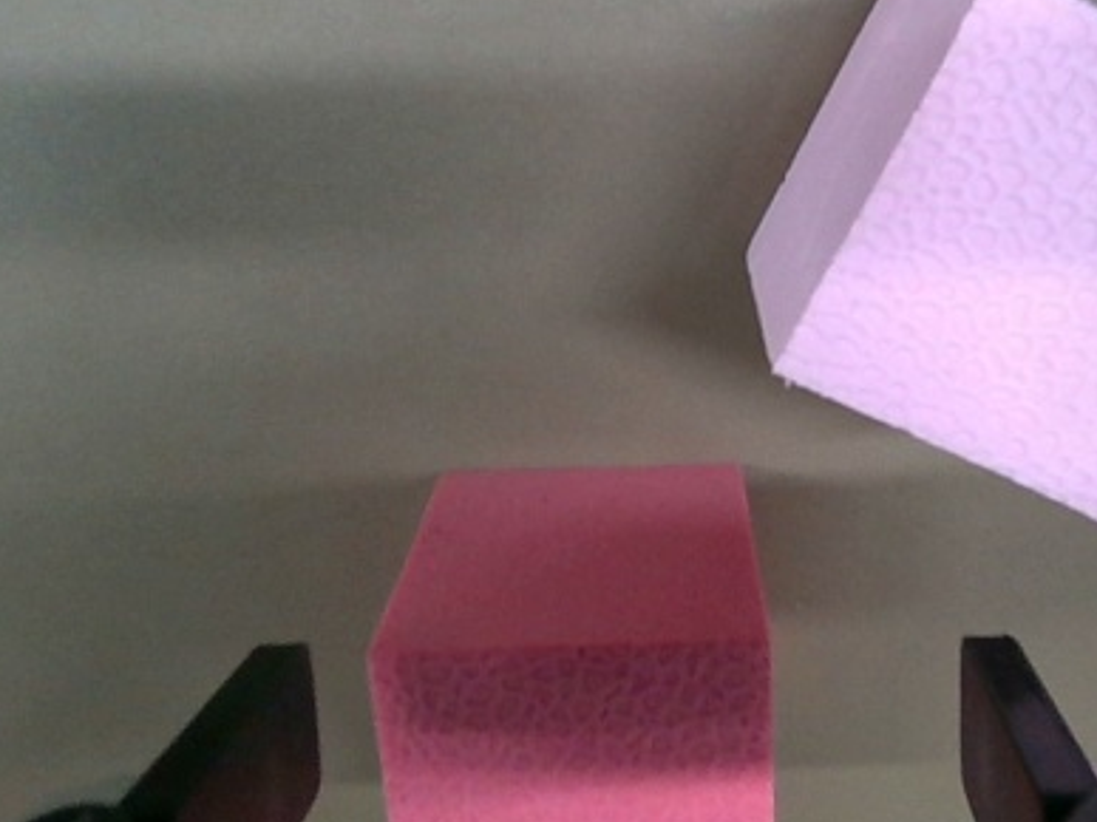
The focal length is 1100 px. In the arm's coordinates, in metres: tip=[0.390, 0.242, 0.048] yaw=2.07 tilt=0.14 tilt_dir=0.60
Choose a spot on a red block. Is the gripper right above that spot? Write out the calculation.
Red block: pixel (571, 690)
Going straight down, the gripper lands at: (640, 653)
Gap right in the image ≈ -0.011 m
Gap up in the image ≈ -0.003 m
Image right, in the arm's axes = (cos(yaw), sin(yaw)) = (cos(2.07), sin(2.07)) = (-0.479, 0.878)
Image up, in the arm's axes = (-sin(yaw), cos(yaw)) = (-0.878, -0.479)
Move = gap right × image right + gap up × image up = -0.011 × (-0.479, 0.878) + (-0.003) × (-0.878, -0.479) = (0.008, -0.008) m
New position = tip + move = (0.390, 0.242) + (0.008, -0.008) = (0.398, 0.234) m
Distance to move = √(0.008² + (-0.008)²) = 0.011 m
Lined up (within 0.02 m)? 0.011 < 0.02, so yes
